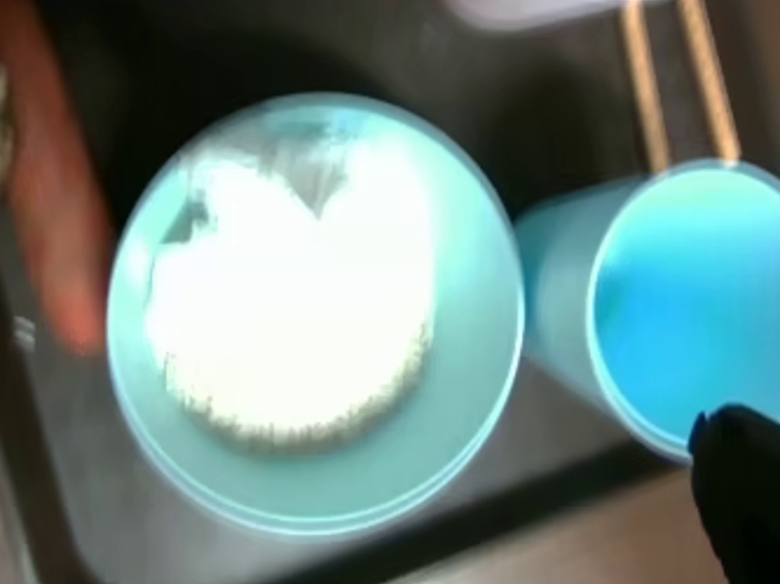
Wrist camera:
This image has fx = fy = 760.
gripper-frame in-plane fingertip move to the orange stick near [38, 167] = Left 8.4 centimetres and down 2.0 centimetres
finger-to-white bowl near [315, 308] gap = 15.6 centimetres
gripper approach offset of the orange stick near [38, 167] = 12.5 centimetres
